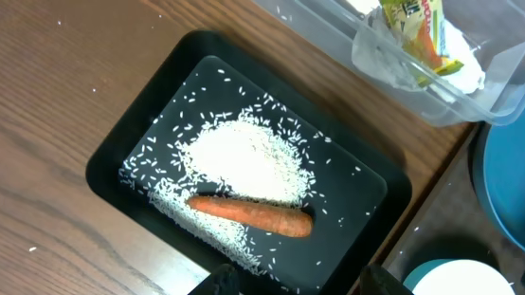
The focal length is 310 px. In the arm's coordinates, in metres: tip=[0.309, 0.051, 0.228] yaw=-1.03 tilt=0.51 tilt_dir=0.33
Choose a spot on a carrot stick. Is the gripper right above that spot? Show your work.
Carrot stick: pixel (287, 222)
Where the gripper would land: (272, 213)
Offset right in the picture ≈ 0.015 m
Offset up in the picture ≈ -0.009 m
Picture right, in the arm's axes = (cos(yaw), sin(yaw)) = (cos(-1.03), sin(-1.03)) = (0.515, -0.857)
Picture up, in the arm's axes = (-sin(yaw), cos(yaw)) = (0.857, 0.515)
Move = offset right × picture right + offset up × picture up = 0.015 × (0.515, -0.857) + (-0.009) × (0.857, 0.515) = (0.000, -0.017) m
New position = tip + move = (0.309, 0.051) + (0.000, -0.017) = (0.309, 0.034) m
Length of the move = √(0.000² + (-0.017)²) = 0.017 m
Lined up (within 0.02 m)? 0.017 < 0.02, so yes
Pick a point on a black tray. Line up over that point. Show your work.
Black tray: pixel (344, 241)
Where the gripper would land: (272, 213)
Offset right in the picture ≈ 0.080 m
Offset up in the picture ≈ -0.033 m
Picture right, in the arm's axes = (cos(yaw), sin(yaw)) = (cos(-1.03), sin(-1.03)) = (0.515, -0.857)
Picture up, in the arm's axes = (-sin(yaw), cos(yaw)) = (0.857, 0.515)
Move = offset right × picture right + offset up × picture up = 0.080 × (0.515, -0.857) + (-0.033) × (0.857, 0.515) = (0.013, -0.086) m
New position = tip + move = (0.309, 0.051) + (0.013, -0.086) = (0.322, -0.035) m
Length of the move = √(0.013² + (-0.086)²) = 0.087 m
Already lined up (within 0.02 m)? 0.087 ≥ 0.02, so no
